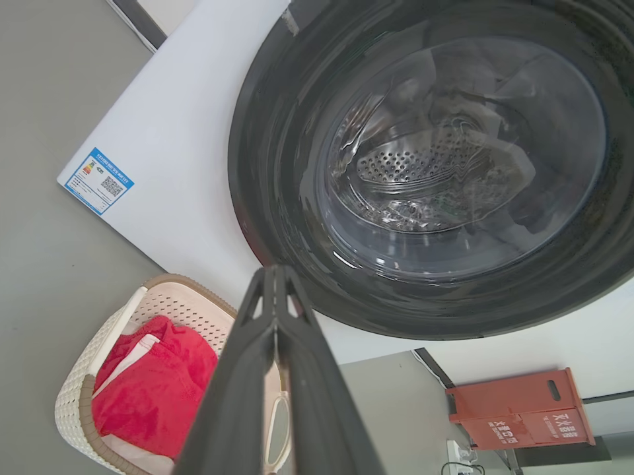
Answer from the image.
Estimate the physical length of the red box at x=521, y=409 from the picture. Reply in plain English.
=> Physically, the red box at x=521, y=409 is about 39.9 cm in length.
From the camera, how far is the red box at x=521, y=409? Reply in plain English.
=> The depth of the red box at x=521, y=409 is 105.1 cm.
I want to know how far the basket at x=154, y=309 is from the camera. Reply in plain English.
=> The basket at x=154, y=309 is at a depth of 47.0 cm.
